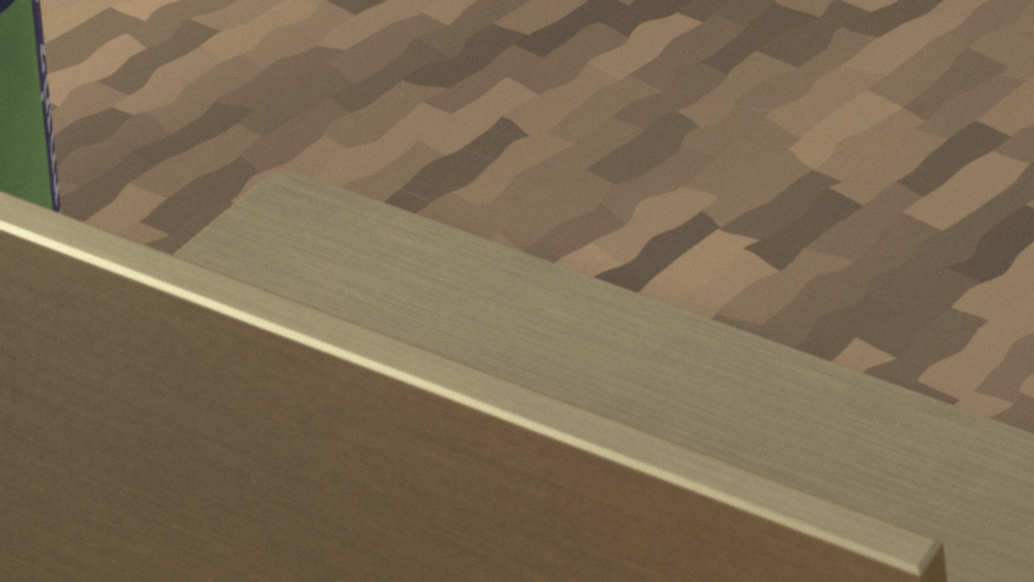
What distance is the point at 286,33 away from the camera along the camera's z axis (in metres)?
1.24

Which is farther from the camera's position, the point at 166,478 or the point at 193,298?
the point at 166,478

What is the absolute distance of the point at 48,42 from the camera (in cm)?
123.8

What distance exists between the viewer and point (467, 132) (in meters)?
1.20

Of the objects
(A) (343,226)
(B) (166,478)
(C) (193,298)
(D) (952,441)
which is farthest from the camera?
(A) (343,226)

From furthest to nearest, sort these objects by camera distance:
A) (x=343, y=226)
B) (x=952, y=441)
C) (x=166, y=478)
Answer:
(x=343, y=226) > (x=952, y=441) > (x=166, y=478)

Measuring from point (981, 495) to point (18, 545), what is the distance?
0.891 ft

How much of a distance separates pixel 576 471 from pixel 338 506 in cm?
7.1

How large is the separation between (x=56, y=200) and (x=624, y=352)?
0.15 metres

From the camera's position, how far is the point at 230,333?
0.77 meters

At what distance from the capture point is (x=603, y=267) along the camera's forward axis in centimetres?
114.1

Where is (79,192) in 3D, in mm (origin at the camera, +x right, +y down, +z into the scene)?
(-121, -27, 1175)

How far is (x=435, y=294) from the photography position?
1112mm

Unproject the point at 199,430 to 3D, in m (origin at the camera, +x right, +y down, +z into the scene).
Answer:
(-0.060, 0.026, 0.799)

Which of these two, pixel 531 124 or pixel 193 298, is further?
pixel 531 124

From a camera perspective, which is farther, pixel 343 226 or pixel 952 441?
pixel 343 226

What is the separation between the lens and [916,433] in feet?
3.48

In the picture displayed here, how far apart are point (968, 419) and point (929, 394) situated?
30 millimetres

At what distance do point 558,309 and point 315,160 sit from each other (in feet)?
0.37

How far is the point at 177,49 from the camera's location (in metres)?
1.23

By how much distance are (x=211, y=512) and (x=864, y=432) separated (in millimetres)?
282

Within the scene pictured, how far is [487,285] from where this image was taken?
1.11 meters

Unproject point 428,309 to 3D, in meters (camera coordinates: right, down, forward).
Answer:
(-0.023, 0.005, 1.107)
